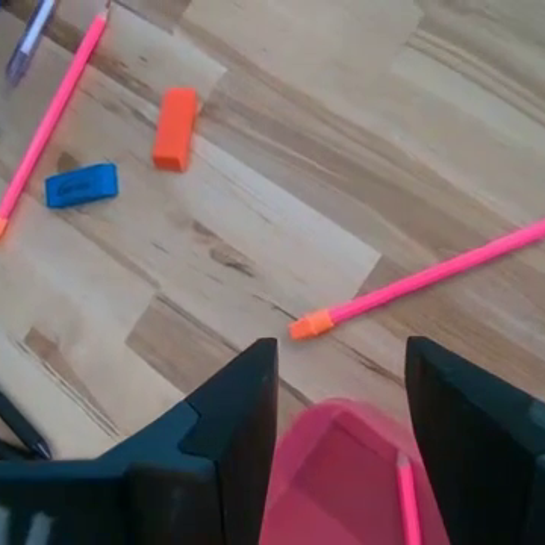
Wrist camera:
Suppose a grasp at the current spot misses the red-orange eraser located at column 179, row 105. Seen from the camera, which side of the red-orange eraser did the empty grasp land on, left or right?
right
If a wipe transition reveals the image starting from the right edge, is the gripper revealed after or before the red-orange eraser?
before
